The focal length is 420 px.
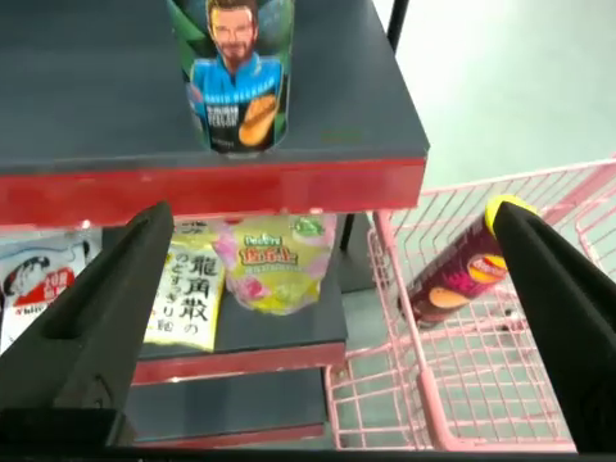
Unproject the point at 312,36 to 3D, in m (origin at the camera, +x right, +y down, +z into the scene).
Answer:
(0.004, -0.168, 0.369)

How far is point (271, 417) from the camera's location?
943mm

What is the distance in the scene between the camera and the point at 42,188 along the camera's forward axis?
0.272 meters

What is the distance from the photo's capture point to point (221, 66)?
22.1 cm

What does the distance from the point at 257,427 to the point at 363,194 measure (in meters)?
0.790

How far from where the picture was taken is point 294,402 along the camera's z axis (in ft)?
3.153

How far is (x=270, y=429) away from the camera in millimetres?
933

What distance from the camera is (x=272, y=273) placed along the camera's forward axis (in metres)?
0.591

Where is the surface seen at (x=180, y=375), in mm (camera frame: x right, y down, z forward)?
(-191, 217, 635)

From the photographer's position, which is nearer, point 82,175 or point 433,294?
point 82,175

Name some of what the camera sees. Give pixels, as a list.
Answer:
- pink wire cart [493, 375]

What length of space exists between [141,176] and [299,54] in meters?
0.167

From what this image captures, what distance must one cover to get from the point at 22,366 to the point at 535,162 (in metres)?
1.870

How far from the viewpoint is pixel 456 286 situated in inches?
18.57

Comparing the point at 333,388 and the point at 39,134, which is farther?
the point at 333,388

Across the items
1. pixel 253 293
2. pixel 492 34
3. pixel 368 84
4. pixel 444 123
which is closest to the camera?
pixel 368 84

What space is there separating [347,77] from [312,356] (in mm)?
439

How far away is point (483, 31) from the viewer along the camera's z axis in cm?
214.7
